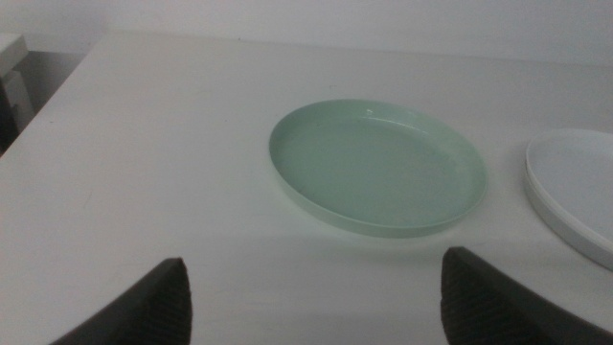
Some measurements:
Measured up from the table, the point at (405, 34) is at 27 millimeters.
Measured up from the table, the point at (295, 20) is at 36 millimeters.
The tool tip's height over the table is 128 millimeters.
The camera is 222 millimeters above the table.
